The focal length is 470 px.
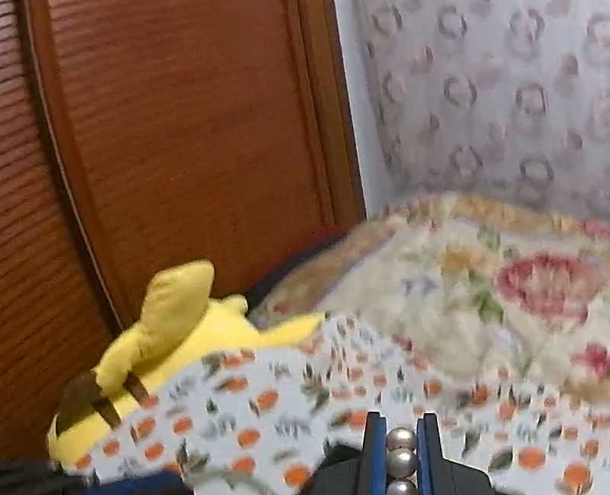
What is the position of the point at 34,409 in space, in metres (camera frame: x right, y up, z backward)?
(-0.556, -0.290, -0.790)

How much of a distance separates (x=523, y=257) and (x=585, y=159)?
0.940 meters

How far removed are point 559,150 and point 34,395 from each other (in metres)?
2.002

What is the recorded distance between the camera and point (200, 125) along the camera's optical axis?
1.030m

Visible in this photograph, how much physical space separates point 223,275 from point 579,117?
1.528m

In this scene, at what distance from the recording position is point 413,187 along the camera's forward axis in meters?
2.315

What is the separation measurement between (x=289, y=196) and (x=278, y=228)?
0.097m

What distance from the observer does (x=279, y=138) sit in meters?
1.238

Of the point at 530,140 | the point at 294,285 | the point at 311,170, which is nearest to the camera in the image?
the point at 294,285

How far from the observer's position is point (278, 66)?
1.194m

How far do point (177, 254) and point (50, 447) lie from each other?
1.696 feet

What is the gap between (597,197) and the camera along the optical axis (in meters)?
1.731

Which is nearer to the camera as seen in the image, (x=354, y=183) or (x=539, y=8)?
(x=539, y=8)

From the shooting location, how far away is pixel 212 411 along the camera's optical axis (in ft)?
1.408

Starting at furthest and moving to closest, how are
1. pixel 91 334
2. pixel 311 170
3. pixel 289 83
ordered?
pixel 311 170 > pixel 289 83 > pixel 91 334

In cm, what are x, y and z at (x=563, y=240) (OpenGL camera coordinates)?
(68.3, 3.4, -112.4)

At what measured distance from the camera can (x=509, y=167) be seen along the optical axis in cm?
194.8

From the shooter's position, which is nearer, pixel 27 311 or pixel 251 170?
pixel 27 311

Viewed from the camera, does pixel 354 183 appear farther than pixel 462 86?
Yes

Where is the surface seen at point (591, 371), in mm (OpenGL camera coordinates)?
(491, -207, -685)

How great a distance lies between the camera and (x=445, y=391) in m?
0.666

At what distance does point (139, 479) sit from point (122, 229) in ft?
2.520

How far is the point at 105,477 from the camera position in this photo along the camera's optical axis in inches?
14.87
